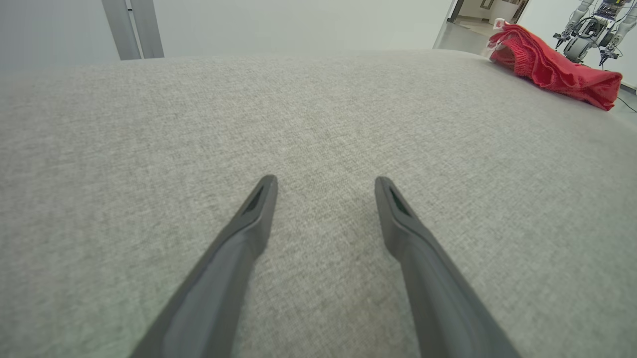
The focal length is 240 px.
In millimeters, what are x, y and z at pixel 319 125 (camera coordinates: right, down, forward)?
(1, -27, 145)

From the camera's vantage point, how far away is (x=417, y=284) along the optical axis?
6.8 centimetres

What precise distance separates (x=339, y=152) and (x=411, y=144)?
0.048 metres

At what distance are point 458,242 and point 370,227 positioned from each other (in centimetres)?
3.8

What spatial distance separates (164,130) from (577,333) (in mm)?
194

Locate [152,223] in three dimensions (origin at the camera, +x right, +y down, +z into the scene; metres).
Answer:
(-0.058, 0.019, 0.084)

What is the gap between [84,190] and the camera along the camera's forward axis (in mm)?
89

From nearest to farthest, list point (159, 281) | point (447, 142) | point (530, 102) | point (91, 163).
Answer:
point (159, 281)
point (91, 163)
point (447, 142)
point (530, 102)

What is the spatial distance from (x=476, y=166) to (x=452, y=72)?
0.193 metres

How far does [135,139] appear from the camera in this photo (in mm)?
112

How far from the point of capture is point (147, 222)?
8.4 centimetres

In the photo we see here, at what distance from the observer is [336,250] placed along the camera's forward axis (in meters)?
0.089

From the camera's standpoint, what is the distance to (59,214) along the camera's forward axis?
0.081 metres

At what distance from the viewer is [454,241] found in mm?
100

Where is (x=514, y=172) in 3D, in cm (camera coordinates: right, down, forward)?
(11.9, 0.1, 14.4)

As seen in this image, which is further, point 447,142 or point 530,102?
point 530,102

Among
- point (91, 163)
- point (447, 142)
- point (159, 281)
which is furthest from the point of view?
point (447, 142)

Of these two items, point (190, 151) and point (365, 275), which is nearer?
point (365, 275)

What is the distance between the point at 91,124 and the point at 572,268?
0.771 feet

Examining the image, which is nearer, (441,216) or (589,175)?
(441,216)

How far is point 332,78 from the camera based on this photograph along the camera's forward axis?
203 mm

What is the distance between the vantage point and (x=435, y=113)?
0.619ft

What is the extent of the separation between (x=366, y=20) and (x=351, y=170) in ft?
2.447
